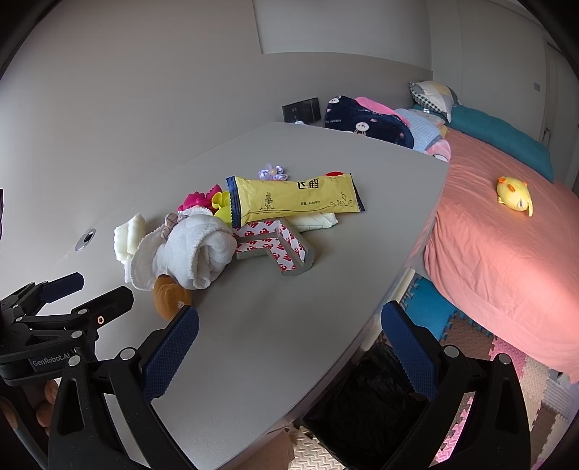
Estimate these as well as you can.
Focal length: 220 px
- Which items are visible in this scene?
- The scene shows a grey table with a yellow packet, a white cloth and other small items, beside a bed with a pink sheet, a teal pillow and a yellow toy, and a bin with a black liner.
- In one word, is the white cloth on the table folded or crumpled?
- Crumpled.
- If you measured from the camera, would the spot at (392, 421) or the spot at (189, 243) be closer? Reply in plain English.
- It looks like the spot at (189, 243) is nearer.
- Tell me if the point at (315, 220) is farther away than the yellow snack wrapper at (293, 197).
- yes
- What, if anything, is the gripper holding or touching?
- The gripper does not appear to be holding or touching anything.
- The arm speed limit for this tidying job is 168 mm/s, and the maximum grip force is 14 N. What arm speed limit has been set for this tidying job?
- 168 mm/s.
